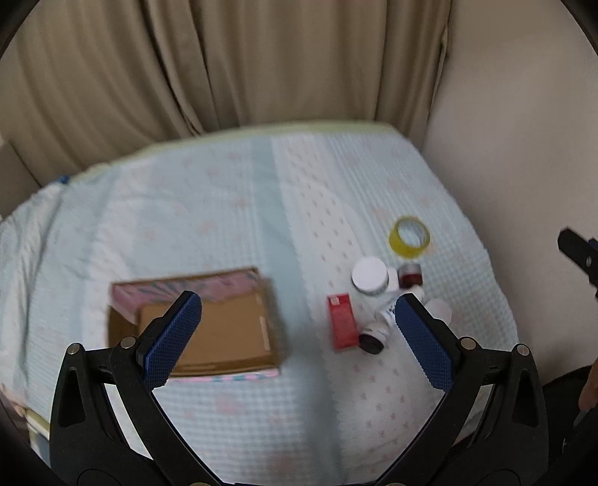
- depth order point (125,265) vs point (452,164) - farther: point (452,164)
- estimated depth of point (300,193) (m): 0.598
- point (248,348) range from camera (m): 0.360
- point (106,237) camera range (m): 0.515
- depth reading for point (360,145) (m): 0.724
